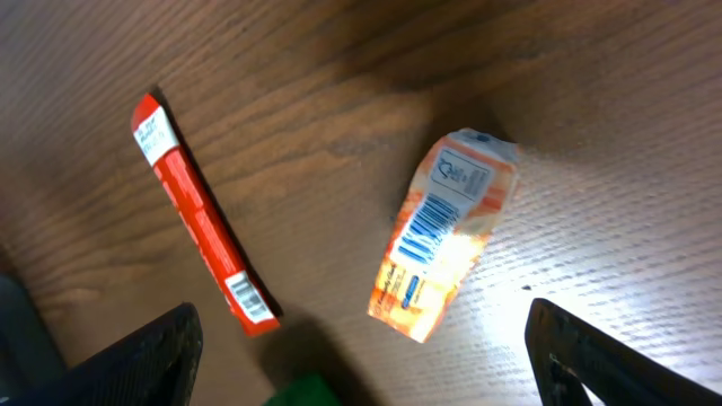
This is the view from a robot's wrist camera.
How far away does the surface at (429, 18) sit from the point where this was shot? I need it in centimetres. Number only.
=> 15.5
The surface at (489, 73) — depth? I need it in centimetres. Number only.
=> 15.2
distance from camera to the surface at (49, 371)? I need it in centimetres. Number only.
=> 32.4
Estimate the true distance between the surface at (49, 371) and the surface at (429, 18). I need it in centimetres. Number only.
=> 41.8
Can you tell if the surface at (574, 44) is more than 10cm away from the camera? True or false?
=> True.
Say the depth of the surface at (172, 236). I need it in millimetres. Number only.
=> 244
